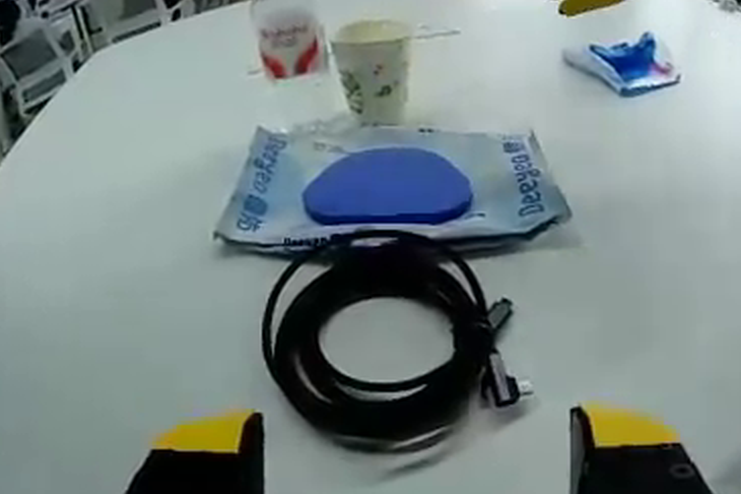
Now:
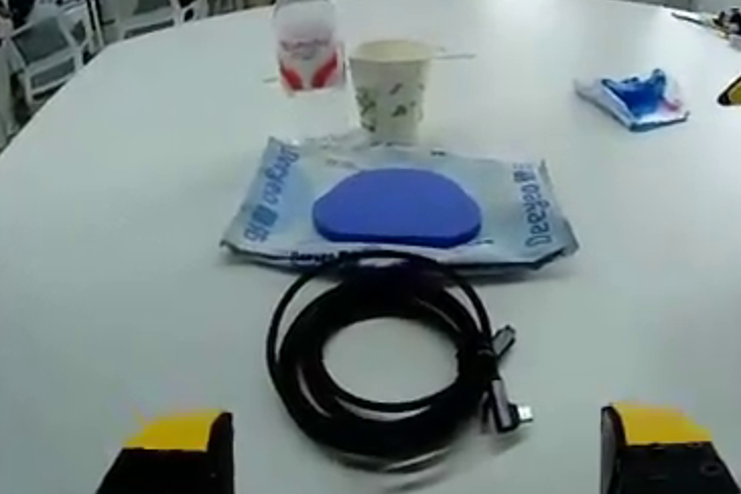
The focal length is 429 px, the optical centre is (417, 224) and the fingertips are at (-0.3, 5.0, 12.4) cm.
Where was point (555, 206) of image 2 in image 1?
[546, 174]
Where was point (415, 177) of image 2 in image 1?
[403, 156]
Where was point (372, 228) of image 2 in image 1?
[363, 209]
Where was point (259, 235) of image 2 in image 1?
[251, 224]
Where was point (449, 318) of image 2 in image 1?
[443, 293]
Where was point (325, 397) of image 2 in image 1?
[324, 382]
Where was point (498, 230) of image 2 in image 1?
[490, 203]
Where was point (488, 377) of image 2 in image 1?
[485, 351]
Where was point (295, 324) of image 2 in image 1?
[290, 310]
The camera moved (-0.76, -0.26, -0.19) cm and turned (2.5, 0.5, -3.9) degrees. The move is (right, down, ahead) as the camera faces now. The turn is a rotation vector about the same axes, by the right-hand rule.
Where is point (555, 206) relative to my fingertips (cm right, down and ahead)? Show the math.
Same point in image 1: (546, 174)
Lens distortion: small
Corrected for the turn = (546, 174) rotated by (-2.5, -0.5, 3.9) degrees = (544, 202)
Parallax in x = 544 - 555 = -11 px
Pixels from centre = 544 - 417 = 127 px
Depth = (focal length × move right - pixels from centre × move ahead) / parallax = (429 × (-0.76) - 127 × (-0.19)) / (-11) = (-326.04 - (-24.13)) / (-11) = -301.91 / (-11) = 27.4 cm
Right of the camera ≈ 9.2 cm
Down from the camera ≈ -1.2 cm
Offset = (right, down, depth) - fingertips = (9.2, -1.2, 27.4) - (-0.3, 5.0, 12.4) = (9.5, -6.2, 15.0) cm
Between the fingers? no
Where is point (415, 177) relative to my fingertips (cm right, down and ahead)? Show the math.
Same point in image 1: (403, 156)
Lens distortion: too large to triangulate
Depth by eye ≈ 30.8 cm
Right of the camera = (x - centre x) × depth / focal length = (415 - 417) × 30.8 / 429 = -0.1 cm
Down from the camera = (y - centre y) × depth / focal length = (177 - 224) × 30.8 / 429 = -3.4 cm
Offset = (right, down, depth) - fingertips = (-0.1, -3.4, 30.8) - (-0.3, 5.0, 12.4) = (0.2, -8.4, 18.4) cm
Between the fingers? no
